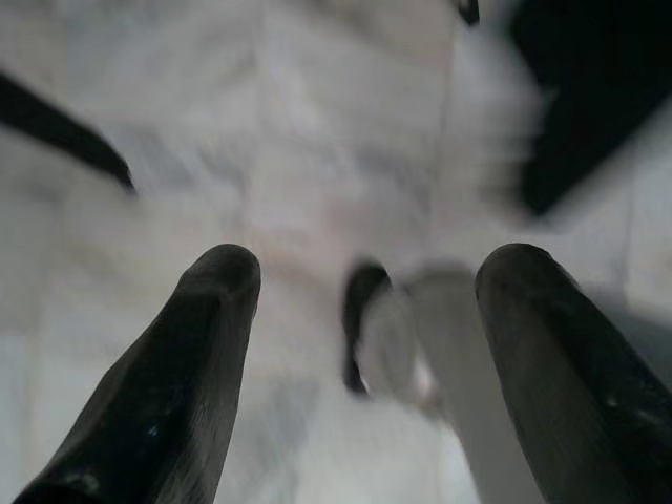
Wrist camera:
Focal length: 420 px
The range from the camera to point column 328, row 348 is 23.5 inches.
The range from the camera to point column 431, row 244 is 24.3 inches.
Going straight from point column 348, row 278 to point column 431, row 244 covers 5.2 inches.
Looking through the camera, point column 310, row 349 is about 23.4 inches away.
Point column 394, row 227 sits 24.3 inches from the camera.
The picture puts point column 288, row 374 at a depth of 23.3 inches.
